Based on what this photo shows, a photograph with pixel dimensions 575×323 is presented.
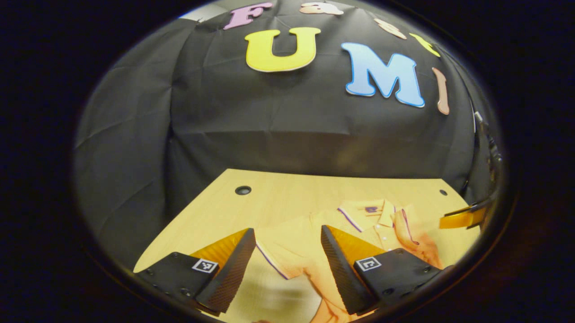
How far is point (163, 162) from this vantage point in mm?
623

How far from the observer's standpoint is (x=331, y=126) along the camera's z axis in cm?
51.1

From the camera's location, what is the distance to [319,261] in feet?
0.715

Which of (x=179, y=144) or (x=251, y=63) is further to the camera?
(x=179, y=144)

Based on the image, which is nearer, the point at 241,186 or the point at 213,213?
the point at 213,213

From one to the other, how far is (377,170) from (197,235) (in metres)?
0.709

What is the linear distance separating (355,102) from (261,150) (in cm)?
45.1

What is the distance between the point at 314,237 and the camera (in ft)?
0.938

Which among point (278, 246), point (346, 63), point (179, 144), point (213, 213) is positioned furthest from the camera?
point (179, 144)

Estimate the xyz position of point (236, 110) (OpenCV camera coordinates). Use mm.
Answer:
(-216, -264, 550)

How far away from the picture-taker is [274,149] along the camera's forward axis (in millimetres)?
577

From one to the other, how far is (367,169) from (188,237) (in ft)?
2.265

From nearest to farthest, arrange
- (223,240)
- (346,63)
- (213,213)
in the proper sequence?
(223,240) < (213,213) < (346,63)

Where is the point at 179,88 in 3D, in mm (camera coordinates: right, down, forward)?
(-636, -510, 545)

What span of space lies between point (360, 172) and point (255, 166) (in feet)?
1.526

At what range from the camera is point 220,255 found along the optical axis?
0.080 meters

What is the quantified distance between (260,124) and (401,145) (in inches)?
24.36

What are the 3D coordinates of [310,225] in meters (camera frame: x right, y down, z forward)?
(0.057, 0.171, 0.324)

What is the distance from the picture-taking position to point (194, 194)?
0.754 m

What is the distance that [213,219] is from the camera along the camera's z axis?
1.057 feet

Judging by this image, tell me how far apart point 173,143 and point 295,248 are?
880 millimetres

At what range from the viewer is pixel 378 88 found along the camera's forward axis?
16.64 inches

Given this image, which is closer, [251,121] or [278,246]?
[278,246]
